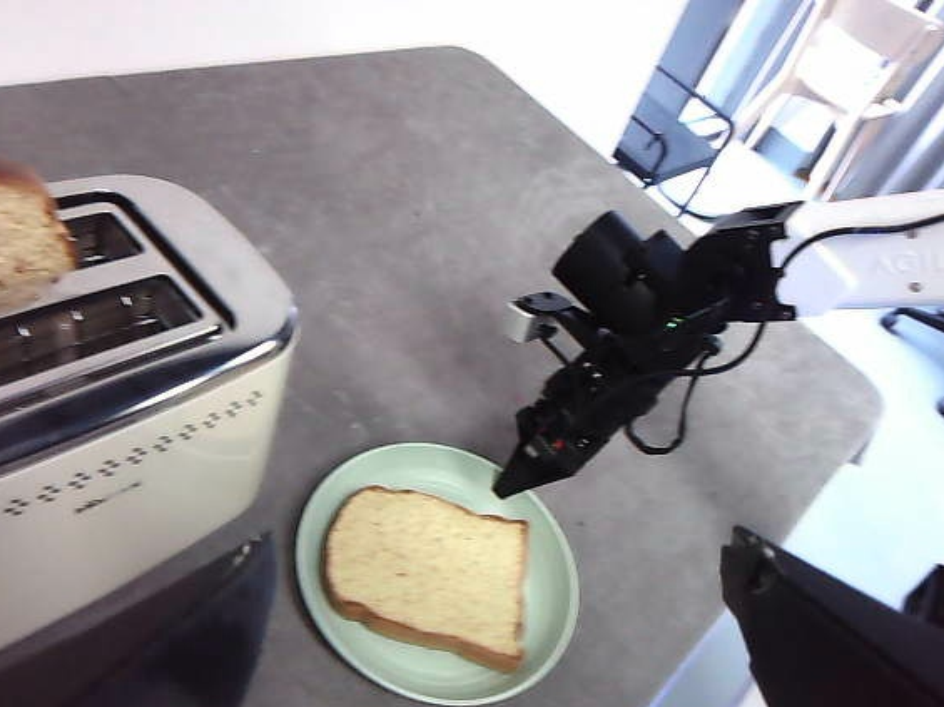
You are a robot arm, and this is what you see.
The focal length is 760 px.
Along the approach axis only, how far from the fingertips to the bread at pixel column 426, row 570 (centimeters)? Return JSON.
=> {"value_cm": 33.0}
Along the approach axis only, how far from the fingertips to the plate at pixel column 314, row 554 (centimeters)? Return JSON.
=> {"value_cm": 32.8}
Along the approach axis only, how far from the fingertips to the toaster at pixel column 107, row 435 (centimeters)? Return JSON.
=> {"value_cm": 19.5}
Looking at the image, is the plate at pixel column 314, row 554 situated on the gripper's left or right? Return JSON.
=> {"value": "left"}
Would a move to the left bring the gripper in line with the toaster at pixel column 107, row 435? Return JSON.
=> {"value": true}
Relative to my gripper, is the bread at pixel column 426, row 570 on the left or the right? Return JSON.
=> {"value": "left"}
